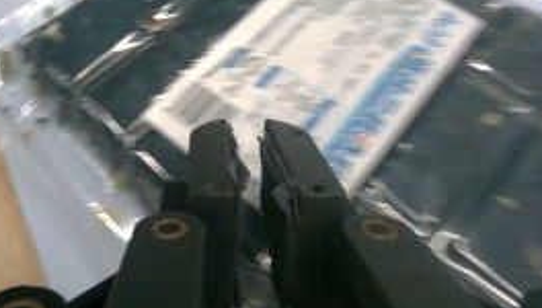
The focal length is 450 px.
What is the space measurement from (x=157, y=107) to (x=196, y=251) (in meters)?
0.095

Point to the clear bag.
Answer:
[83, 1]

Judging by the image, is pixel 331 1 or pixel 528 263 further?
pixel 331 1

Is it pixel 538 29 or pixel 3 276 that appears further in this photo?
pixel 538 29

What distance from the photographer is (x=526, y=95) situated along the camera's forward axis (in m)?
0.163

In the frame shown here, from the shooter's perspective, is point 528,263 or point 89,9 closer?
point 528,263

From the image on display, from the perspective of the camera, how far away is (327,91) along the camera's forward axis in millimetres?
156

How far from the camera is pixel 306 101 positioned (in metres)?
0.153

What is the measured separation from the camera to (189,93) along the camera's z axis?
0.152 meters

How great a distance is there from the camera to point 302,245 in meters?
0.077

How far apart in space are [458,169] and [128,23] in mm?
125

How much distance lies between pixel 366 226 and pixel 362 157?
7.5 centimetres

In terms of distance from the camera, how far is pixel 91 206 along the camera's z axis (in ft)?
0.450

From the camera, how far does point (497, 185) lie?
0.149 meters

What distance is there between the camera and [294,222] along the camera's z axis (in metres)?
0.077

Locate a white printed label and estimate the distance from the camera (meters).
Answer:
(319, 72), 0.159 meters

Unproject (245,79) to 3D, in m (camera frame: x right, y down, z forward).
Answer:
(-0.009, -0.026, 0.155)

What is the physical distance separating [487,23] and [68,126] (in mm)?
157

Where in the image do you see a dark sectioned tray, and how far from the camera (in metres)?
(514, 122), 0.158 metres

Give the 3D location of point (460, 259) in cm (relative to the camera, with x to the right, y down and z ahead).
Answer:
(4.7, 2.6, 12.0)
